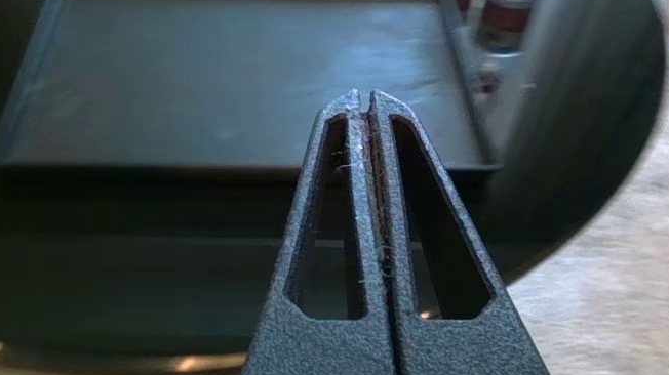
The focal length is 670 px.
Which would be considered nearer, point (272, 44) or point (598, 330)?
point (272, 44)

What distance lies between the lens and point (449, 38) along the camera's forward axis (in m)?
0.598

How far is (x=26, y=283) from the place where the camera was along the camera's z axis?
16.38 inches

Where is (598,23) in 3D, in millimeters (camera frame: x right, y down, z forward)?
(252, -158, 645)

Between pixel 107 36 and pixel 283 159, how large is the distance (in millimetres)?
212

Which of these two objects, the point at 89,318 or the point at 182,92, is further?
the point at 182,92

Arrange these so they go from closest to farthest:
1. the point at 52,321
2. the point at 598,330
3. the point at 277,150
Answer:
1. the point at 52,321
2. the point at 277,150
3. the point at 598,330

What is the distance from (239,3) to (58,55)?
0.168 metres

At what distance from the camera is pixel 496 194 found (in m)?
0.494

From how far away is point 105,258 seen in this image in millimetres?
433

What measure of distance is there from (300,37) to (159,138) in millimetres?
164

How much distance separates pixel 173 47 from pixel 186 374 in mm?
297

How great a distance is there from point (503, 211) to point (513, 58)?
7.17 inches

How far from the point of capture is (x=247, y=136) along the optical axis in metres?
0.508

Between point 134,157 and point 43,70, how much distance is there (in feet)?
0.439

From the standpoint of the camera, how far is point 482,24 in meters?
0.634

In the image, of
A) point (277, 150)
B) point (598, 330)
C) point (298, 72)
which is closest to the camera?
point (277, 150)

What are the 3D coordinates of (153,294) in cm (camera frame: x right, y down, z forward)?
(-11.4, 6.7, 41.9)

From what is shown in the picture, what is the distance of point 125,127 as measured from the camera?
508 millimetres

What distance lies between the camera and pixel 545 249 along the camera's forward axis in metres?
0.463

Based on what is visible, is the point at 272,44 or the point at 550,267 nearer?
the point at 272,44

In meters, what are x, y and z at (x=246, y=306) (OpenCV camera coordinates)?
(-0.055, 0.074, 0.419)

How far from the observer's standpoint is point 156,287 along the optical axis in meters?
0.422
